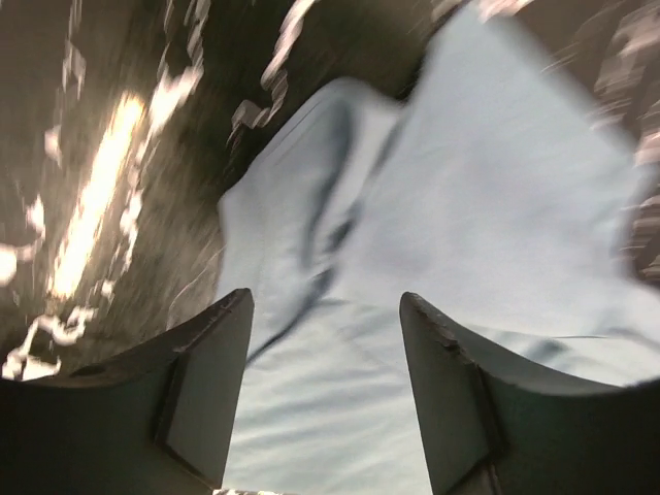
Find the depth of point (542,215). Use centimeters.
25.7 cm

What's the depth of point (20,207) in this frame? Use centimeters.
17.7 cm

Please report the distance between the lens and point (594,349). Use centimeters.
32.0 cm

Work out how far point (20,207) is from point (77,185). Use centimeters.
2.6 cm

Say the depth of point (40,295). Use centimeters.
19.2 cm

